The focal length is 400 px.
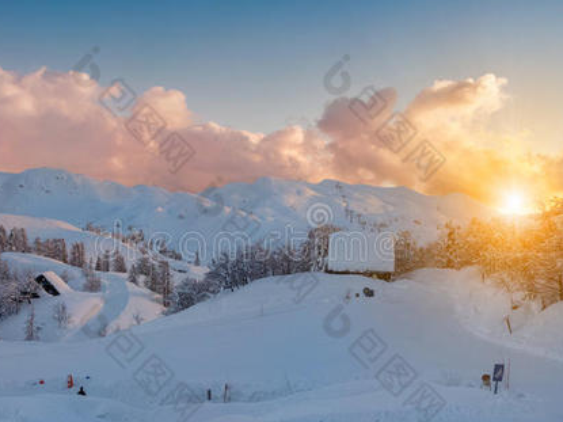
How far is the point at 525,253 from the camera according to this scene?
33.7 meters

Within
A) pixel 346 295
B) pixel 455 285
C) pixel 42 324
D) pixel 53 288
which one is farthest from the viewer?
pixel 53 288

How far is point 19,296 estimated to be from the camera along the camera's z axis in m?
69.0

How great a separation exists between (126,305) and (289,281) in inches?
1507

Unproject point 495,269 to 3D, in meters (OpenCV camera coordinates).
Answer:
(24.09, 6.75, 46.86)

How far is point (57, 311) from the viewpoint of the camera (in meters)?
66.0

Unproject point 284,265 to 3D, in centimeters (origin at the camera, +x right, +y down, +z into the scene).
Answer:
(37, 1081, 7820)

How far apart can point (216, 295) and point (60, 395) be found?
41727mm

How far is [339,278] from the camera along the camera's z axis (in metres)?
59.9

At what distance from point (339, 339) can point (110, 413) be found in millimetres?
17547

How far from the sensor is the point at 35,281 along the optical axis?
76.0 metres

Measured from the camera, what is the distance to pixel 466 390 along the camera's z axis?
1722 cm

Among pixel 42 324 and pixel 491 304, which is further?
pixel 42 324

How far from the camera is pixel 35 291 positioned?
241 feet

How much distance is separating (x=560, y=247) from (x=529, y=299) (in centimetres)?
517

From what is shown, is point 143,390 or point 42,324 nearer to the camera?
point 143,390

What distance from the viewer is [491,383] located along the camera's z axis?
20287mm

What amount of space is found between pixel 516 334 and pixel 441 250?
167 feet

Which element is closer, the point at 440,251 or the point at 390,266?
the point at 390,266

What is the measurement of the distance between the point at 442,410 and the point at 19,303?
76.9 m

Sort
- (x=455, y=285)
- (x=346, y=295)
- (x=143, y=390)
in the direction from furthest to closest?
(x=455, y=285) → (x=346, y=295) → (x=143, y=390)

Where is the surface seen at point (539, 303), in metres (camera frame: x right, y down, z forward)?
(20.18, 7.37, 32.73)

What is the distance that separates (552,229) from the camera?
31.8 meters
